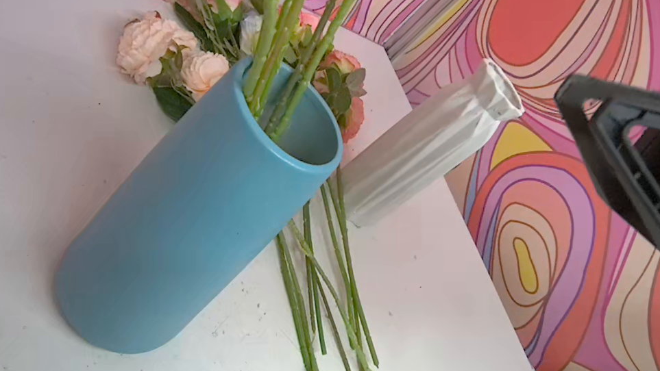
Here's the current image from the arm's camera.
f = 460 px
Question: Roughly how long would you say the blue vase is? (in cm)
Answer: about 21.7 cm

